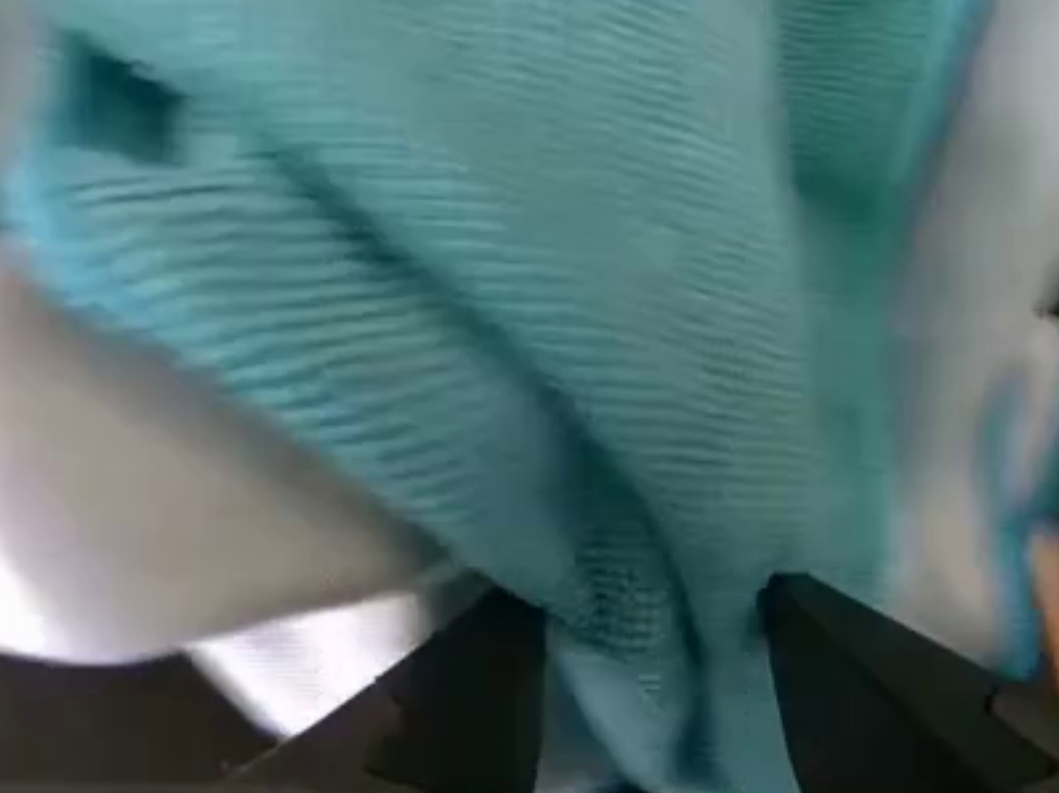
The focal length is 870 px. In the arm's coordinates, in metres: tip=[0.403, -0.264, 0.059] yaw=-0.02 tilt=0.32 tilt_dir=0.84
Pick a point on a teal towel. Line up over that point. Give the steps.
Teal towel: pixel (639, 634)
Where the gripper would land: (661, 608)
Error right in the image ≈ -0.004 m
Error up in the image ≈ -0.002 m
Image right, in the arm's axes = (cos(yaw), sin(yaw)) = (cos(-0.02), sin(-0.02)) = (1.000, -0.020)
Image up, in the arm's axes = (-sin(yaw), cos(yaw)) = (0.020, 1.000)
Move = error right × image right + error up × image up = -0.004 × (1.000, -0.020) + (-0.002) × (0.020, 1.000) = (-0.004, -0.002) m
Target = tip + move = (0.403, -0.264) + (-0.004, -0.002) = (0.399, -0.266) m
Distance to move = √((-0.004)² + (-0.002)²) = 0.004 m
Lined up before the move (within 0.02 m)? 0.004 < 0.02, so yes
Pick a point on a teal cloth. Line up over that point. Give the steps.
Teal cloth: pixel (520, 317)
Where the gripper would land: (661, 608)
Error right in the image ≈ -0.020 m
Error up in the image ≈ 0.036 m
Image right, in the arm's axes = (cos(yaw), sin(yaw)) = (cos(-0.02), sin(-0.02)) = (1.000, -0.020)
Image up, in the arm's axes = (-sin(yaw), cos(yaw)) = (0.020, 1.000)
Move = error right × image right + error up × image up = -0.020 × (1.000, -0.020) + 0.036 × (0.020, 1.000) = (-0.019, 0.036) m
Target = tip + move = (0.403, -0.264) + (-0.019, 0.036) = (0.384, -0.228) m
Distance to move = √((-0.019)² + 0.036²) = 0.041 m
Lined up before the move (within 0.02 m)? 0.041 ≥ 0.02, so no
